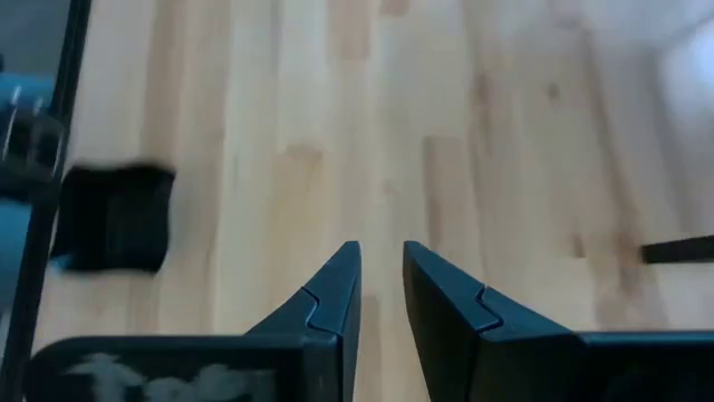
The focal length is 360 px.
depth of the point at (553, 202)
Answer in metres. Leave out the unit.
0.311
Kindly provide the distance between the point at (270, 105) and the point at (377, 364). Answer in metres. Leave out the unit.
0.239
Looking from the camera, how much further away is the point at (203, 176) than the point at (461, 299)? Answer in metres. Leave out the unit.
0.245
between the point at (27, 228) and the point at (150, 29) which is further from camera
point at (150, 29)
